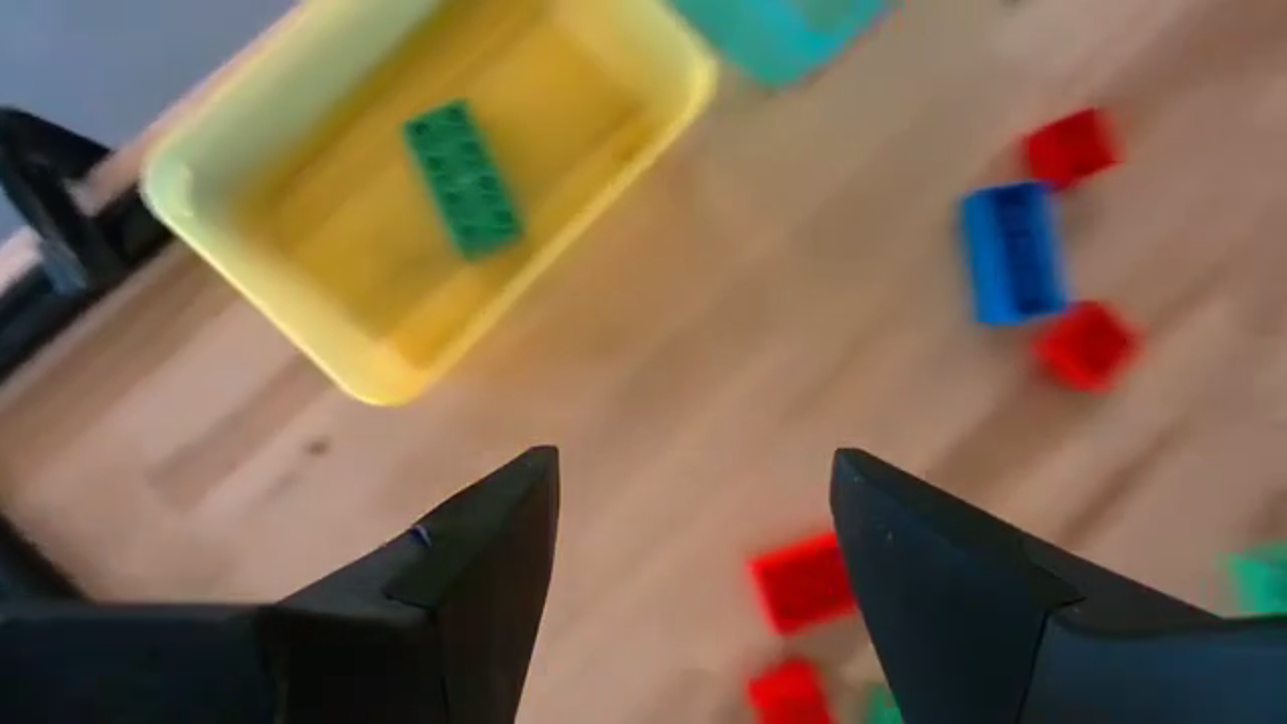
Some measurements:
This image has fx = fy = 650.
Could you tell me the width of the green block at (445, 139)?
I'd put it at 2.8 cm.
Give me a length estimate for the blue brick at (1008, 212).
About 6.6 cm, I think.
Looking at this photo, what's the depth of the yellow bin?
The yellow bin sits about 29.0 cm away.
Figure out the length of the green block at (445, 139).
Somewhere around 6.6 cm.
